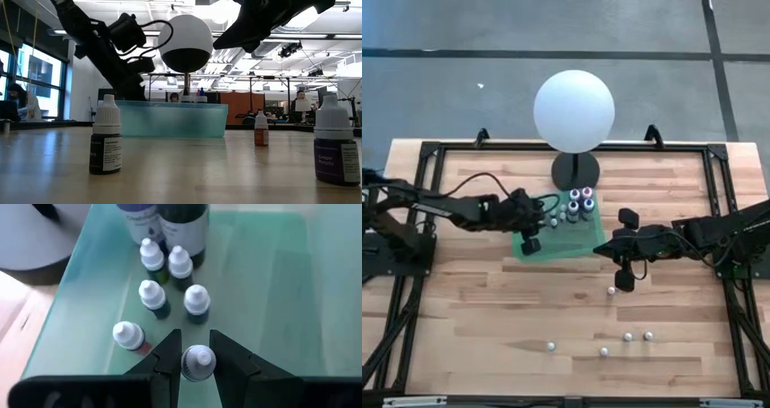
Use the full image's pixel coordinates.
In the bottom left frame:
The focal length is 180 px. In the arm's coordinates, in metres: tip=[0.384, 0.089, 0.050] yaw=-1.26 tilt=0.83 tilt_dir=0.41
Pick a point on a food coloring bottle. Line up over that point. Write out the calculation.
Food coloring bottle: at (197, 364)
Going straight down, the gripper lands at: (200, 355)
Offset right in the picture ≈ 0.000 m
Offset up in the picture ≈ -0.018 m
Picture right, in the arm's axes = (cos(yaw), sin(yaw)) = (cos(-1.26), sin(-1.26)) = (0.306, -0.952)
Picture up, in the arm's axes = (-sin(yaw), cos(yaw)) = (0.952, 0.306)
Move = offset right · picture right + offset up · picture up = 0.000 · (0.306, -0.952) + (-0.018) · (0.952, 0.306) = (-0.017, -0.006) m
Target = tip + move = (0.384, 0.089) + (-0.017, -0.006) = (0.367, 0.083) m
Length of the move = √((-0.017)² + (-0.006)²) = 0.018 m
Lined up to begin with (within 0.02 m)? 0.018 < 0.02, so yes
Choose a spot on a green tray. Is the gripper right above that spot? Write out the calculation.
Green tray: at (266, 289)
Going straight down, the gripper lands at: (200, 355)
Offset right in the picture ≈ 0.060 m
Offset up in the picture ≈ 0.055 m
Picture right, in the arm's axes = (cos(yaw), sin(yaw)) = (cos(-1.26), sin(-1.26)) = (0.306, -0.952)
Picture up, in the arm's axes = (-sin(yaw), cos(yaw)) = (0.952, 0.306)
Move = offset right · picture right + offset up · picture up = 0.060 · (0.306, -0.952) + 0.055 · (0.952, 0.306) = (0.071, -0.040) m
Target = tip + move = (0.384, 0.089) + (0.071, -0.040) = (0.455, 0.049) m
Length of the move = √(0.071² + (-0.040)²) = 0.081 m
Lined up (within 0.02 m)? 0.081 ≥ 0.02, so no
